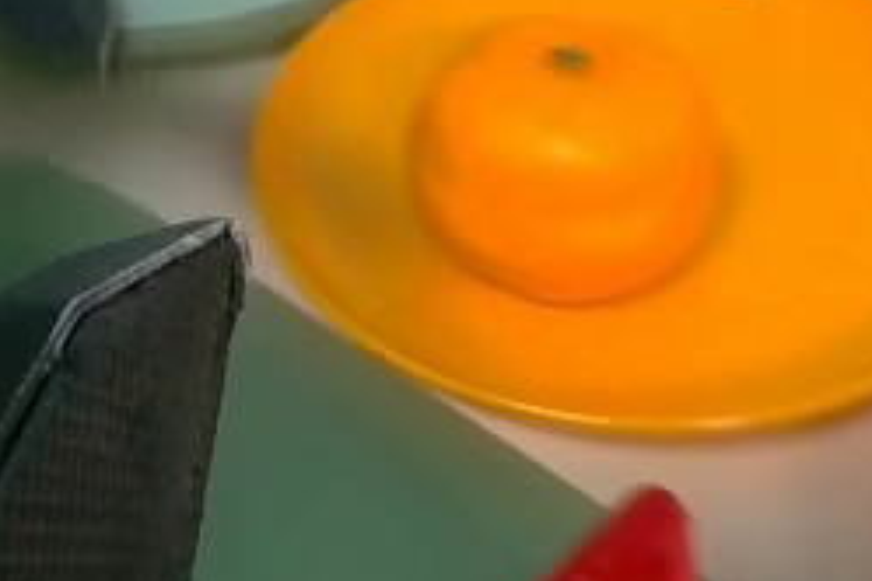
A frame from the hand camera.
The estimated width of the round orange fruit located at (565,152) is 0.075 m.
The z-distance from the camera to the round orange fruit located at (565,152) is 0.301 m.
